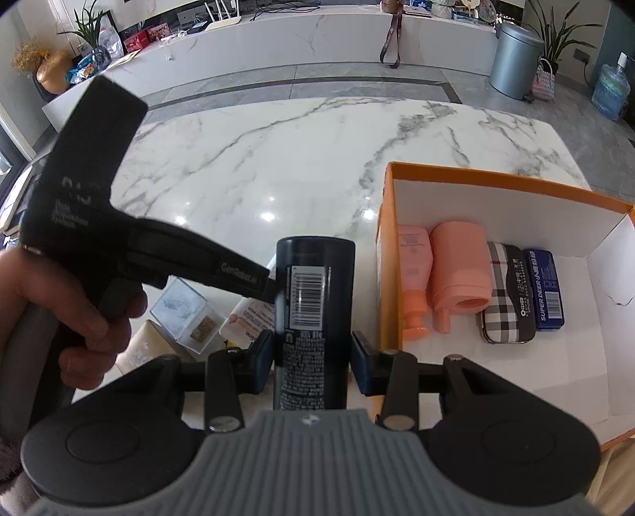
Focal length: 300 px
Distance of the surface at column 454, row 391 relative to the surface at column 195, row 222? 35.4 cm.
What's the z-distance of the surface at column 454, row 391 from the camera? 6.8 cm.
depth of the surface at column 125, row 63 124.8 cm.
Distance of the surface at column 98, row 333 from the lens? 11.0 cm.
How far into the scene is the surface at column 279, row 120, counting from the camera? 43.9 cm.
Guess how far the surface at column 218, row 302 is from the lens. 30.1 cm.
